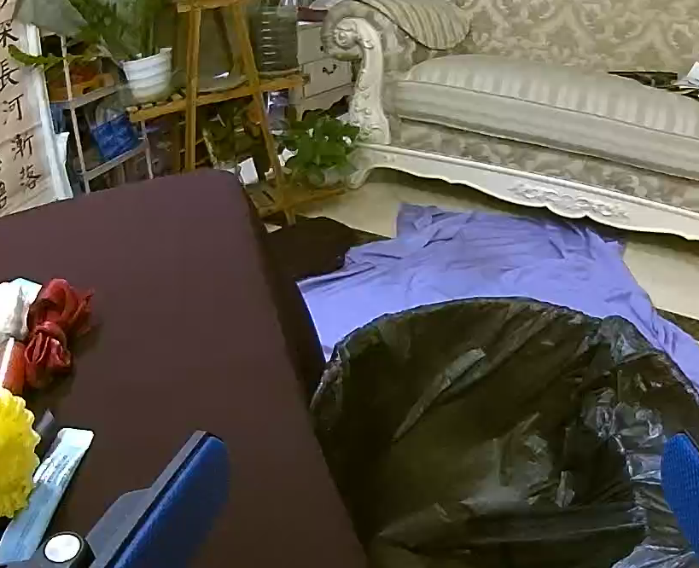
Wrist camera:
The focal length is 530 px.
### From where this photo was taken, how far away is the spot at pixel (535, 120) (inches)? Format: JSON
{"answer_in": 56.4}

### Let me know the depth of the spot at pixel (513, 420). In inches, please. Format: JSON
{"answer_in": 16.7}

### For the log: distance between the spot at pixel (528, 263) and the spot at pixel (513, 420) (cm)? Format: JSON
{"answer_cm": 107.9}

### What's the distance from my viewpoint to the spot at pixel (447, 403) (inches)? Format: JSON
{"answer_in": 16.5}

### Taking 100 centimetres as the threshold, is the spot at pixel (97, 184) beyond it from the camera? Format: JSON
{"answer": true}

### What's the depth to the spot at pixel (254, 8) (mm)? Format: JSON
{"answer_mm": 1407}

